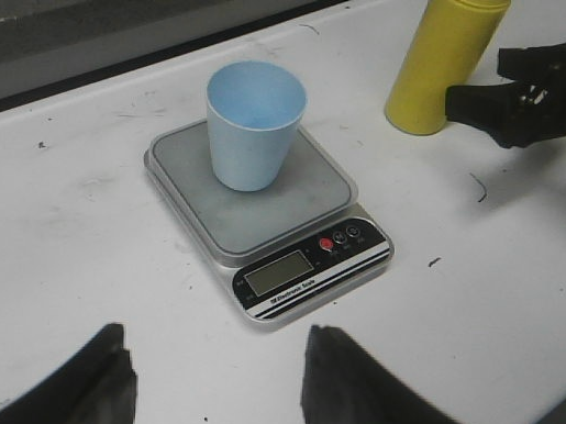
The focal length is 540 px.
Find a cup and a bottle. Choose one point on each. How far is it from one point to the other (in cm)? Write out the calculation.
Cup: pixel (255, 99), depth ≈ 43.5 cm
Bottle: pixel (456, 30), depth ≈ 46.0 cm
Gap in the image plane ≈ 18.3 cm
Depth gap = 46.0 − 43.5 = 2.5 cm
Distance = √(gap in the image plane² + depth gap²) = √(18.3² + 2.5²) = 18.5 cm
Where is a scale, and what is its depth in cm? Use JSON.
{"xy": [289, 246], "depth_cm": 43.7}
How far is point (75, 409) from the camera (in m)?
0.08
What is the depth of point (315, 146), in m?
0.49
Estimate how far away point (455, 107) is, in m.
0.47
